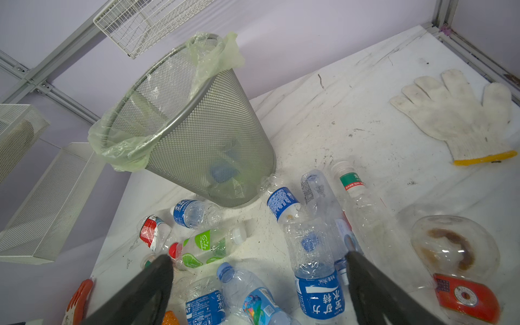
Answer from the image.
[request] is the pale green liner at (219, 58) too far away for the fingertips if they can only reach 30 cm? Yes or no?
[reply] no
[request] In the wrist camera image, does the pale green liner at (219, 58) need to be moved right or left to be at the blue label at (318, 295)?
[reply] right
[request] When the pale green liner at (219, 58) is moved to the blue label at (318, 295), is the motion up or down in the image?
[reply] down
